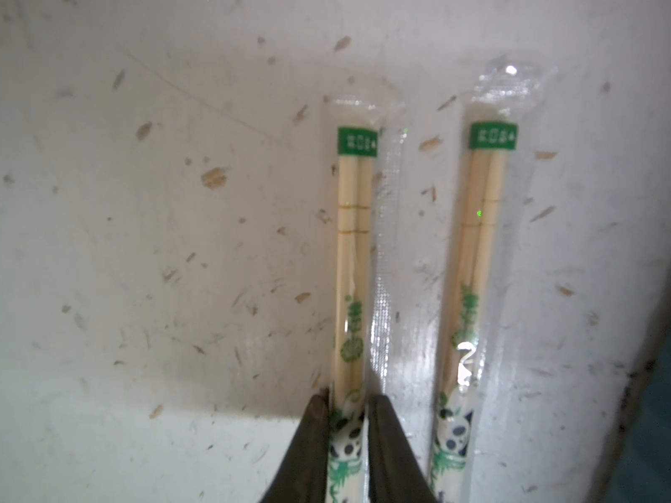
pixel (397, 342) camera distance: 91 mm
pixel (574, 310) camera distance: 86 mm
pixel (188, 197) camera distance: 80 mm
